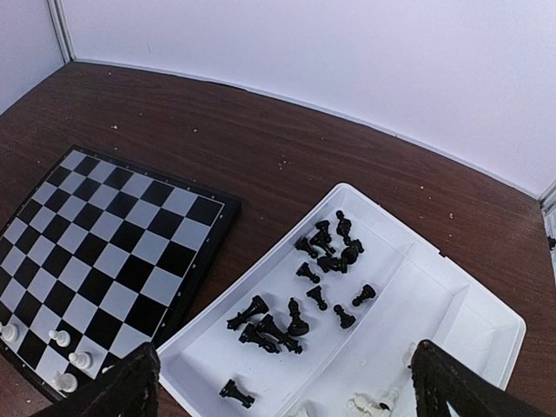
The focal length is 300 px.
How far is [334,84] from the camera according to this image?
0.464 metres

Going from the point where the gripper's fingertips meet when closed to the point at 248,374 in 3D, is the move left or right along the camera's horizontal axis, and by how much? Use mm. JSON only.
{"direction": "left", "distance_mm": 31}

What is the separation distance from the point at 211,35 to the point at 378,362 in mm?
552

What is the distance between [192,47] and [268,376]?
548 mm

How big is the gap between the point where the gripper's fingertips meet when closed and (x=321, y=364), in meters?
0.175

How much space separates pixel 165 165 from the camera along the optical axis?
36.8cm

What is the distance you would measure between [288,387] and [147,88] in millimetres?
526

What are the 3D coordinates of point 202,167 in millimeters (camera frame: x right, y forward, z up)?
(-103, 371, 50)

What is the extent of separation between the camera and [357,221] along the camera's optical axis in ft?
1.090

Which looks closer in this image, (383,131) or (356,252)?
(356,252)

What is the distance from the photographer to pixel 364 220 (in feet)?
1.066

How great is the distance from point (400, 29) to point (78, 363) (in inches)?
21.94

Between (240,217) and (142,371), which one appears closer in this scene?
(142,371)

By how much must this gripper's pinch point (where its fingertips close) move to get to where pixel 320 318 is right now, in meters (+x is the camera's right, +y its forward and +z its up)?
(0.034, 0.174, -0.052)

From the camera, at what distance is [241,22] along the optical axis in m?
0.427

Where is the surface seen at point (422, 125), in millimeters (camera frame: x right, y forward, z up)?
(241, 456, 139)

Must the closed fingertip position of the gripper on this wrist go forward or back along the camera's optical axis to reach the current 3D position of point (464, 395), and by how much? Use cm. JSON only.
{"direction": "back", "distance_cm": 3.4}

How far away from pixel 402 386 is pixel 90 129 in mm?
550

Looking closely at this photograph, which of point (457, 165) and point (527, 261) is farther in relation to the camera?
point (457, 165)

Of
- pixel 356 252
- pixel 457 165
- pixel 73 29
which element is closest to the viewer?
pixel 356 252

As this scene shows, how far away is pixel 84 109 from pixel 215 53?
0.266m

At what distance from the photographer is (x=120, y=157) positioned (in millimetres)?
370

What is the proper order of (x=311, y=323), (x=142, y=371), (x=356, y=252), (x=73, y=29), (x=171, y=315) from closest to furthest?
(x=142, y=371)
(x=171, y=315)
(x=311, y=323)
(x=356, y=252)
(x=73, y=29)

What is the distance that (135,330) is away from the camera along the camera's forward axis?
0.743 feet

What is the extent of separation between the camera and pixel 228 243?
0.309m

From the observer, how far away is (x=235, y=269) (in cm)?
29.3

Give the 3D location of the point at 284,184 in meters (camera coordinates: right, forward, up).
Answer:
(0.003, 0.368, 0.027)
